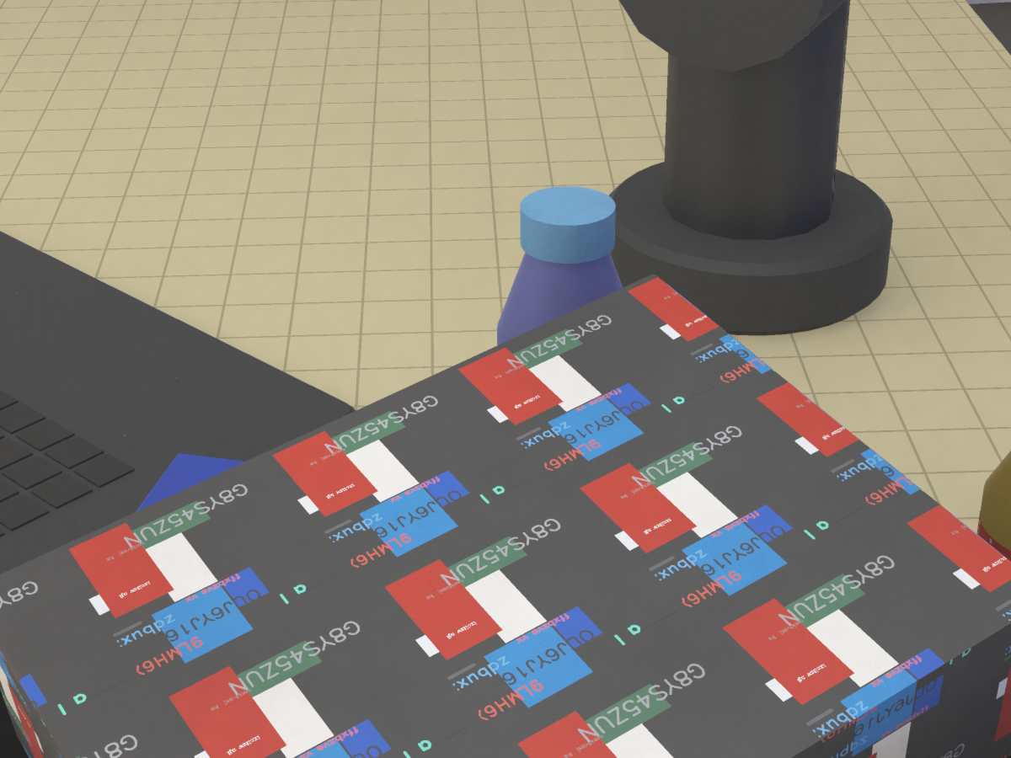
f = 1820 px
For this image, determine the depth of the spot at pixel <238, 125>.
A) 1018 mm
B) 519 mm

A)

Which is closer to where the photo was taken from, the spot at pixel <860, 674> or the spot at pixel <201, 59>?
A) the spot at pixel <201, 59>
B) the spot at pixel <860, 674>

B)

What's the length of the vector from the spot at pixel <720, 647> to the spot at pixel <322, 148>?
A) 983 mm
B) 614 mm
C) 1575 mm
D) 383 mm

B)

The spot at pixel <297, 615> and the spot at pixel <322, 148>: which one is nearer to the camera?
A) the spot at pixel <297, 615>
B) the spot at pixel <322, 148>

A)

